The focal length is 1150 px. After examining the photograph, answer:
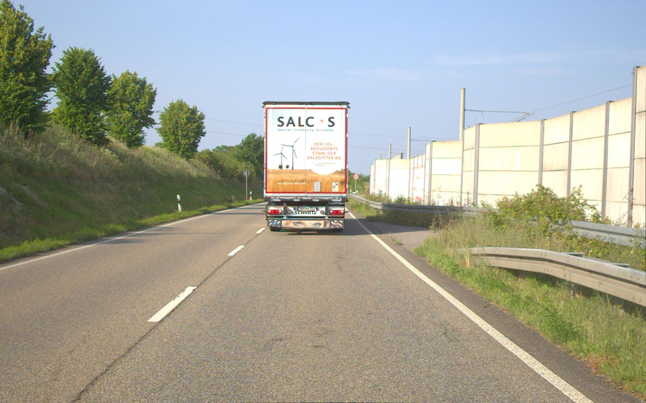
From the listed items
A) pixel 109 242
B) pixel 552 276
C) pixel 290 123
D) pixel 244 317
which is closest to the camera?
pixel 244 317

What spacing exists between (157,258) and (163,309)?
936 cm

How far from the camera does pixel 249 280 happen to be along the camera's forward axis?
18134mm

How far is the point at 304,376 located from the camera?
9.26 m

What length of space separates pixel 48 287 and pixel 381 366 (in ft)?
26.4

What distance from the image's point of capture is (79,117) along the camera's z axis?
6839 cm

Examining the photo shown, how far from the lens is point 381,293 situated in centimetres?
1627

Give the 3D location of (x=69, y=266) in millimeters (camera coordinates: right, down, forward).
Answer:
(-4467, 1225, 20465)

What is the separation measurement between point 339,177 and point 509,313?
20.5m

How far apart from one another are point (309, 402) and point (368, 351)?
2.58 m

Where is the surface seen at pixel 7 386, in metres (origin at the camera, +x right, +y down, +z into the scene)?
(-2.36, 1.41, 8.68)

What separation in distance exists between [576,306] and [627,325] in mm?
1495

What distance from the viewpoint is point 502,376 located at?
9307 millimetres

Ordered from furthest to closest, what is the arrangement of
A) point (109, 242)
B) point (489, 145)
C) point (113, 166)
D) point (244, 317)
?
1. point (113, 166)
2. point (489, 145)
3. point (109, 242)
4. point (244, 317)

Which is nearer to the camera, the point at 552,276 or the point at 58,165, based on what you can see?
the point at 552,276

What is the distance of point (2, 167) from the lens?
129 ft

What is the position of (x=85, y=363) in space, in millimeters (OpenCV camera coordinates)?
(-1982, 1394, 9704)

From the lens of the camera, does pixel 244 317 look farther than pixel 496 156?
No

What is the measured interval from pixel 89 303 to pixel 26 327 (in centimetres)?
249

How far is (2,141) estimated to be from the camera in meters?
43.1

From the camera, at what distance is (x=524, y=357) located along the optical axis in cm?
1032

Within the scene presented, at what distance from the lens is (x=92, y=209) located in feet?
144

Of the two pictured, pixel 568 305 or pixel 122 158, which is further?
pixel 122 158
